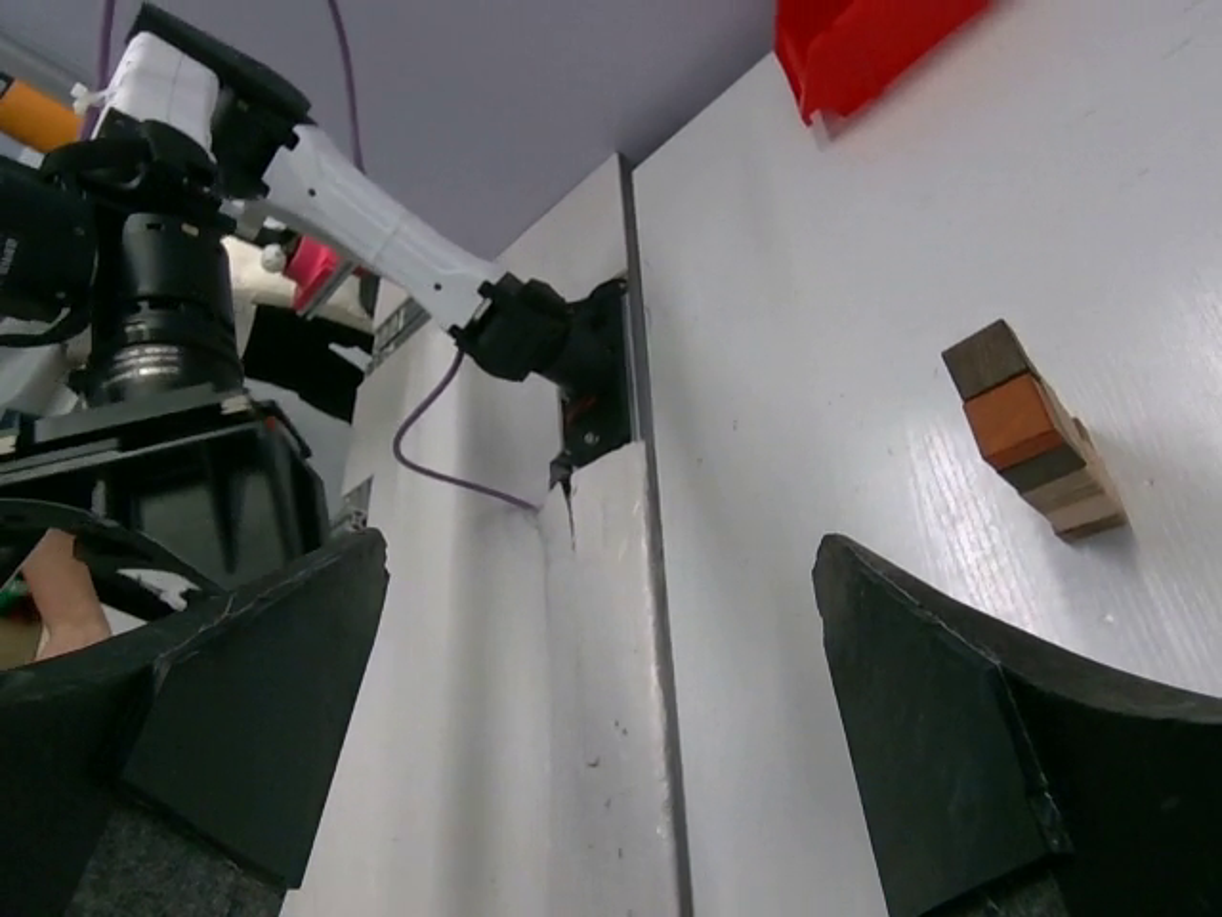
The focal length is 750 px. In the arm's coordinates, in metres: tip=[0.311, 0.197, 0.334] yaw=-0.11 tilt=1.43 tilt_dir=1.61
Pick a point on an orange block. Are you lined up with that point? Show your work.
Orange block: pixel (1012, 419)
Where the gripper would land if lowered straight down: (1100, 726)
Error right in the image ≈ 0.029 m (as if seen from straight overhead; perspective puts the point's pixel left of the landing spot)
Error up in the image ≈ 0.105 m
Image right, in the arm's axes = (cos(yaw), sin(yaw)) = (cos(-0.11), sin(-0.11)) = (0.994, -0.110)
Image up, in the arm's axes = (-sin(yaw), cos(yaw)) = (0.110, 0.994)
Move = error right × image right + error up × image up = 0.029 × (0.994, -0.110) + 0.105 × (0.110, 0.994) = (0.040, 0.101) m
Goal = tip + move = (0.311, 0.197) + (0.040, 0.101) = (0.351, 0.298) m
Distance to move = √(0.040² + 0.101²) = 0.109 m
Lined up (within 0.02 m)? 0.109 ≥ 0.02, so no
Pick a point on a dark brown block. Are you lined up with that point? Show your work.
Dark brown block: pixel (986, 358)
Where the gripper would land if lowered straight down: (1100, 726)
Error right in the image ≈ 0.024 m (as if seen from straight overhead; perspective puts the point's pixel left of the landing spot)
Error up in the image ≈ 0.137 m
Image right, in the arm's axes = (cos(yaw), sin(yaw)) = (cos(-0.11), sin(-0.11)) = (0.994, -0.110)
Image up, in the arm's axes = (-sin(yaw), cos(yaw)) = (0.110, 0.994)
Move = error right × image right + error up × image up = 0.024 × (0.994, -0.110) + 0.137 × (0.110, 0.994) = (0.039, 0.134) m
Goal = tip + move = (0.311, 0.197) + (0.039, 0.134) = (0.350, 0.331) m
Distance to move = √(0.039² + 0.134²) = 0.140 m
Lined up (within 0.02 m)? 0.140 ≥ 0.02, so no
